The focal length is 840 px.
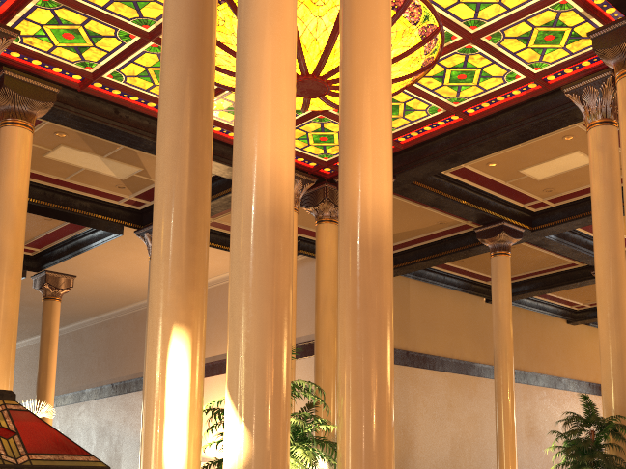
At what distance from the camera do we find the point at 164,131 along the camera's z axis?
5.57 meters

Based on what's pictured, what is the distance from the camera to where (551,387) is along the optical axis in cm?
2156

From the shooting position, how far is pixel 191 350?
513 cm

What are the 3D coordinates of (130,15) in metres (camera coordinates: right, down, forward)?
(-1.91, -2.26, 9.47)

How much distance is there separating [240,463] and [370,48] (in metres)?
2.83

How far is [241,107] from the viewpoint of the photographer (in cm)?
496

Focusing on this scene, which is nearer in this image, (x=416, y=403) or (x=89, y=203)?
(x=89, y=203)

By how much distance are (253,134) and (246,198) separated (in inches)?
14.6

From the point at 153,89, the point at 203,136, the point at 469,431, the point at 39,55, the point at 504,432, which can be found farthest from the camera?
the point at 469,431

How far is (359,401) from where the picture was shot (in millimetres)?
4923

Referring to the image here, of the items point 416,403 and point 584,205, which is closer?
point 584,205

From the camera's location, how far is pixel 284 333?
456 cm

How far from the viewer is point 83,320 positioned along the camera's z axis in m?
24.3

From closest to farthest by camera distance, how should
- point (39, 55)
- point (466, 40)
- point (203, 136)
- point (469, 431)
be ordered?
1. point (203, 136)
2. point (466, 40)
3. point (39, 55)
4. point (469, 431)

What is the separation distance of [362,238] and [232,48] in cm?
457

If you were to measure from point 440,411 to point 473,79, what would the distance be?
32.3 feet

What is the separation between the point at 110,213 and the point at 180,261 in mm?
10038

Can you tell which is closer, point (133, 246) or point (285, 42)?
point (285, 42)

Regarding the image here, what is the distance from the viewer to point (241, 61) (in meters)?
5.05

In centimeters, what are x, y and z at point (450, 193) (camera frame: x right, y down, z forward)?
(223, -66, 1366)

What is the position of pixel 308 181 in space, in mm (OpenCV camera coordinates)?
(-55, -765, 12774)

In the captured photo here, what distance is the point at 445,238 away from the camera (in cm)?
1650

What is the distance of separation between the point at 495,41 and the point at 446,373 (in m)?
10.6
